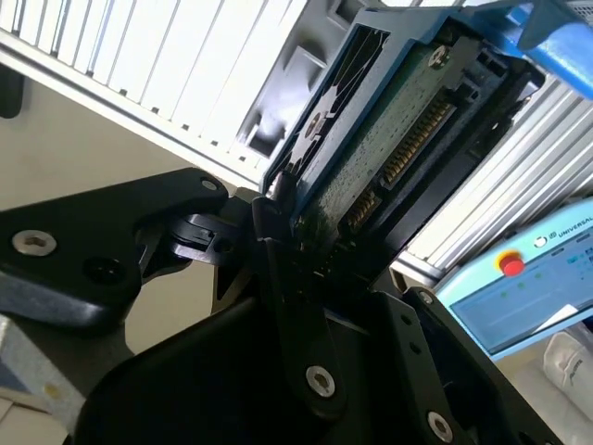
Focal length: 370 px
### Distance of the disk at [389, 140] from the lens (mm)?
100

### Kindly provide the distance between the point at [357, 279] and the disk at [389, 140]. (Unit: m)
0.041

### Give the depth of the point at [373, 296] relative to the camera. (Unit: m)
0.108

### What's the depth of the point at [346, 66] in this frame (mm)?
154

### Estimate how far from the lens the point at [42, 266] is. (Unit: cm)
6.3

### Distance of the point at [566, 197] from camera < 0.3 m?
no

